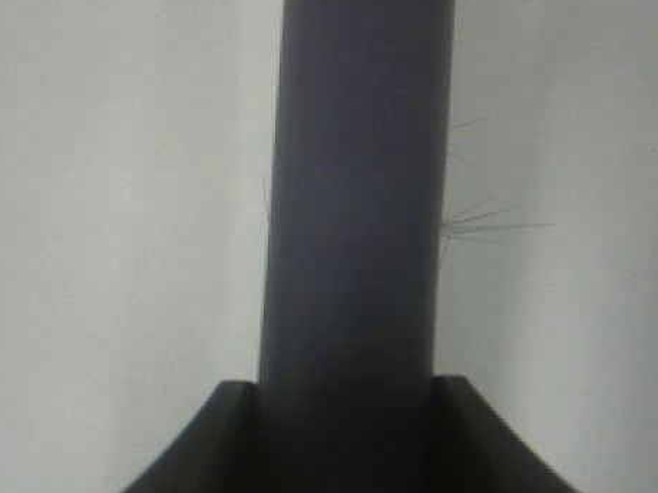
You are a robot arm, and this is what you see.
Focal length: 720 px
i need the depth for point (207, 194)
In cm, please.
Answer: 26.3
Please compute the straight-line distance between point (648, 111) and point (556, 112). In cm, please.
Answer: 3.4
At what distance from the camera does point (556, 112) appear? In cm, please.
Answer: 26.4
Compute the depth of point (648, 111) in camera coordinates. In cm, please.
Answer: 26.5
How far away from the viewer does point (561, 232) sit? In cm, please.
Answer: 27.0
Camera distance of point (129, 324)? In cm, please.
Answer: 26.9
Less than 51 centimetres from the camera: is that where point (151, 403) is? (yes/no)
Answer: yes
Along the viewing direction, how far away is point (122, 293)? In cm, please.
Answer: 26.7
